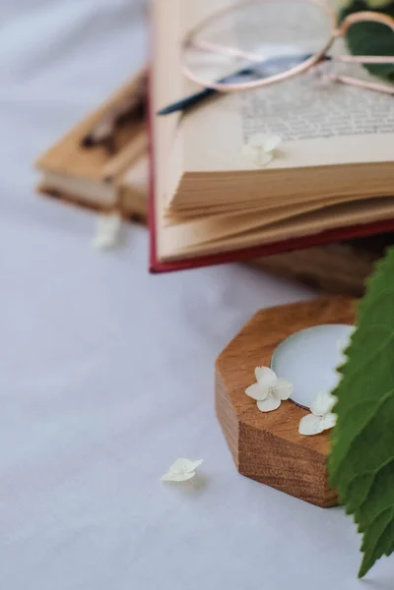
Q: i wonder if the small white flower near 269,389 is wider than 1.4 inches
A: No.
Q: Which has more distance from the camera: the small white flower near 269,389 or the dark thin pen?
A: The dark thin pen.
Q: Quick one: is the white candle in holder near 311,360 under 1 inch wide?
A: No.
